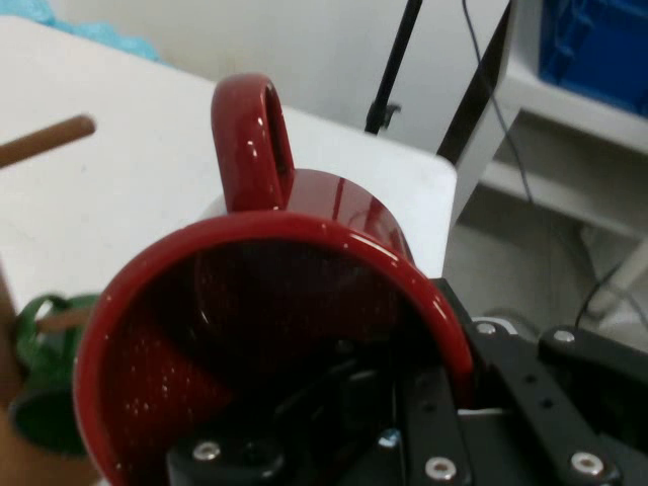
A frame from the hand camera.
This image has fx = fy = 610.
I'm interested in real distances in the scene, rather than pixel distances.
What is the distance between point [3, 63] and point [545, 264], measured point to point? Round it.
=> 120 cm
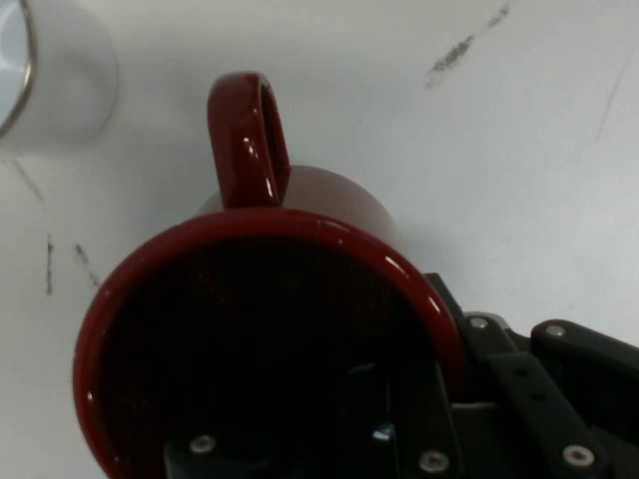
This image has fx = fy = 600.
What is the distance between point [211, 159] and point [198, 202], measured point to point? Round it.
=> 2 cm
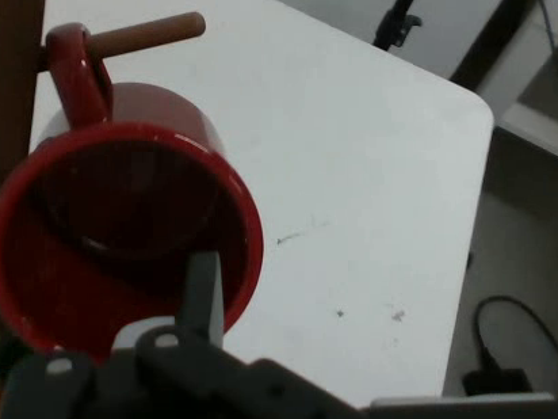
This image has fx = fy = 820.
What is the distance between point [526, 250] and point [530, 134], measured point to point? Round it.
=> 24 cm
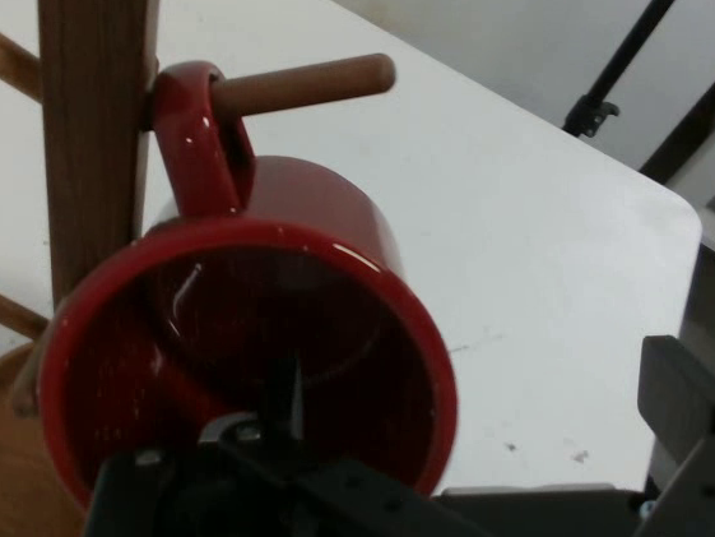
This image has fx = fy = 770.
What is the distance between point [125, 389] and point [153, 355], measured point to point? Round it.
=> 2 cm
